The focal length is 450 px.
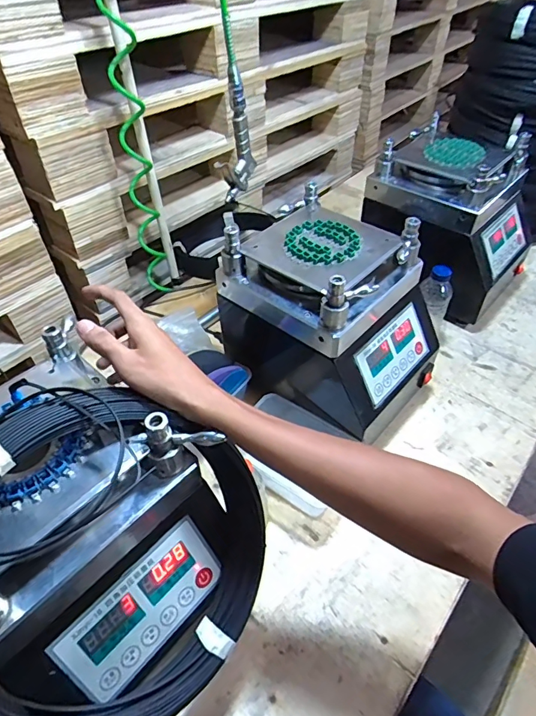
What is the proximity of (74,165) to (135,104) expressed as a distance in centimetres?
15.7

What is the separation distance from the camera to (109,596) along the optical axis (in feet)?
1.305

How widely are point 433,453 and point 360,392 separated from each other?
0.645 ft

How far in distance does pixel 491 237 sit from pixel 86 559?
82.0cm

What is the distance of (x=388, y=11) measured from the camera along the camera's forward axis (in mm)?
1235

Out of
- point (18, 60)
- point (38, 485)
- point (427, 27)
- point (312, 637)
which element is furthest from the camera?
point (427, 27)

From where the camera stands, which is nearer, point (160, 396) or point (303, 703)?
point (160, 396)

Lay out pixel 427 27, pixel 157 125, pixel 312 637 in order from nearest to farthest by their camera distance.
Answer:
pixel 312 637
pixel 157 125
pixel 427 27

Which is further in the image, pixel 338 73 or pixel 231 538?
pixel 338 73

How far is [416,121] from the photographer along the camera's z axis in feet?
5.669

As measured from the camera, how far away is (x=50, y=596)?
0.351m

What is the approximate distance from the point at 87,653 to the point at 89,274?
0.718 m

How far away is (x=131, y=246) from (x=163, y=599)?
0.754 metres

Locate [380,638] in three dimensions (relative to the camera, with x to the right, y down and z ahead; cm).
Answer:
(13.2, 32.8, 52.7)

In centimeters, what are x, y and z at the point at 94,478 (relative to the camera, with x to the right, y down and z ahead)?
(-14.6, 10.1, 37.7)

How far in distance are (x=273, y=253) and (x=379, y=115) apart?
3.810 feet

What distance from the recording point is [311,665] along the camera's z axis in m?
0.512

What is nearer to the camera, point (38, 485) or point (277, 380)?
point (38, 485)

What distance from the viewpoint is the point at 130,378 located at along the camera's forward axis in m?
0.397

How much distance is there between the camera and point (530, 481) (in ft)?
4.847

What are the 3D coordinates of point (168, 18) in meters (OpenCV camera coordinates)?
(-0.192, -0.657, 0.851)

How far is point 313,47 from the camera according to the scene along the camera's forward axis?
3.912ft

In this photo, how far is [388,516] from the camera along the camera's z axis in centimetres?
37.2
